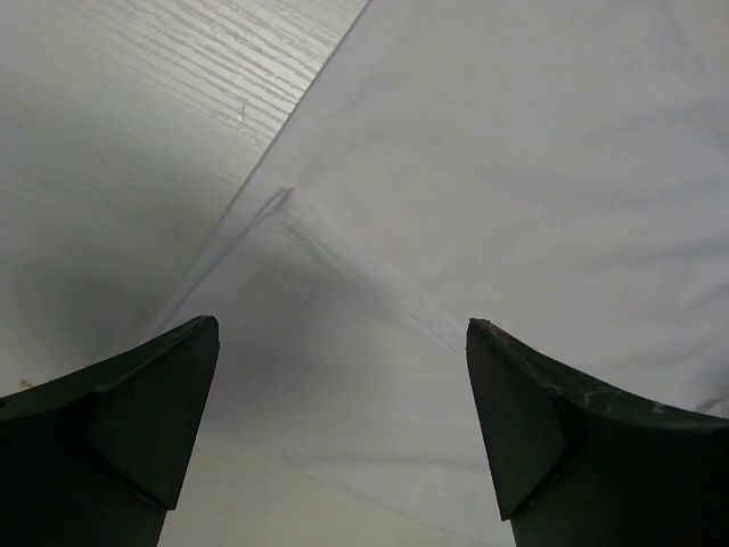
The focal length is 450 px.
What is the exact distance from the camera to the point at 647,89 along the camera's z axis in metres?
0.244

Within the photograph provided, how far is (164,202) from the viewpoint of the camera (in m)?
0.188

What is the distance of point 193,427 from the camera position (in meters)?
0.130

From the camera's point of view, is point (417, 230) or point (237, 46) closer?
point (237, 46)

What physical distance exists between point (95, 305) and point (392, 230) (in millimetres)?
139

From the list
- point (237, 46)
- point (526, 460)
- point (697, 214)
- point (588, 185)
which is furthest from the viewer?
point (697, 214)

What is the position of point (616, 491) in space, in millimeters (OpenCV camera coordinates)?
(37, 30, 63)

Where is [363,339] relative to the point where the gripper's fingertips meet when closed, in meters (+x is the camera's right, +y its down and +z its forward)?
(0.010, 0.015, 0.087)

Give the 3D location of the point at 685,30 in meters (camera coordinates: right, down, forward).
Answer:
(0.178, -0.134, 0.240)

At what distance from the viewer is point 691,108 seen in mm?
257

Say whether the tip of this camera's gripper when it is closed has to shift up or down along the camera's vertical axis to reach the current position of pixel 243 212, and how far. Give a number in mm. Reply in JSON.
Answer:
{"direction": "up", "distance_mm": 46}

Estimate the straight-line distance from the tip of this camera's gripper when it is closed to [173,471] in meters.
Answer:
0.064

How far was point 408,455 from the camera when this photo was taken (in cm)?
27.0

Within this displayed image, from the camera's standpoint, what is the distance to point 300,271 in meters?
0.214

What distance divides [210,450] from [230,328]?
0.069m

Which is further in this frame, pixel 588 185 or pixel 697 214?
pixel 697 214

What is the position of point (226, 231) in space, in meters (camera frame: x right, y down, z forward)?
(-0.058, -0.020, 0.199)

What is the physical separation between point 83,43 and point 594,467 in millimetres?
203

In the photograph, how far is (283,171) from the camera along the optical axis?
0.198 metres

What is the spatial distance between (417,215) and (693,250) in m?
0.204

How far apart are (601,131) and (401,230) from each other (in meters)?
0.127

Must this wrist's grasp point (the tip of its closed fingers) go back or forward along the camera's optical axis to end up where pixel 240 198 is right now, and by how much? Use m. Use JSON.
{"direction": "forward", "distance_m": 0.047}

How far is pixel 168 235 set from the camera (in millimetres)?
192

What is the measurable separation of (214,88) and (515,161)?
0.150 m

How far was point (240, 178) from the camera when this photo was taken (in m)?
0.194

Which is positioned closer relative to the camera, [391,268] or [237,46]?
[237,46]

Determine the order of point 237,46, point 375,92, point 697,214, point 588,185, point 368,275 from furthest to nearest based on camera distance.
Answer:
point 697,214 → point 588,185 → point 368,275 → point 375,92 → point 237,46
